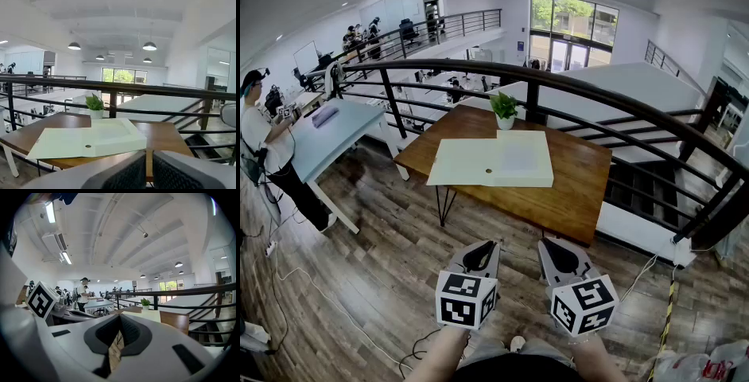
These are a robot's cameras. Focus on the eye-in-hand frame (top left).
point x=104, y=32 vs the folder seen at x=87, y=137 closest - the folder seen at x=87, y=137
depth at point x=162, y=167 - 0.08 metres
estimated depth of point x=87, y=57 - 6.38 metres
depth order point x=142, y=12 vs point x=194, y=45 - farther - point x=142, y=12
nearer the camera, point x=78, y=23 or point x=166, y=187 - point x=166, y=187
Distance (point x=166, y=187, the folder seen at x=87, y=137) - 0.62 metres
